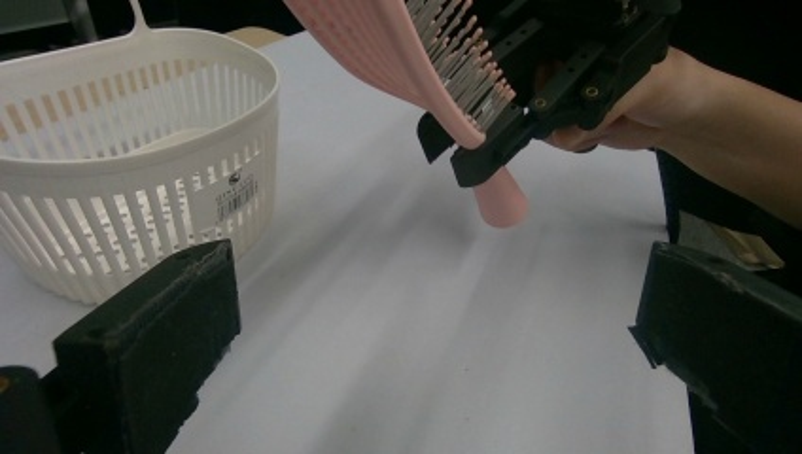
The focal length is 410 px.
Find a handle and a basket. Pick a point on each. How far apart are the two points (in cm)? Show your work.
Handle: at (502, 203), depth ≈ 24.3 cm
Basket: at (140, 110), depth ≈ 26.7 cm
Offset across the image ≈ 23.9 cm
Depth offset = 26.7 − 24.3 = 2.4 cm
Straight-line distance = √(offset across the image² + depth offset²) = √(23.9² + 2.4²) = 24.0 cm
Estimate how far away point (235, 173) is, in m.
0.213
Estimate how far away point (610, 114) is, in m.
0.206
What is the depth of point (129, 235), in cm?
19.4
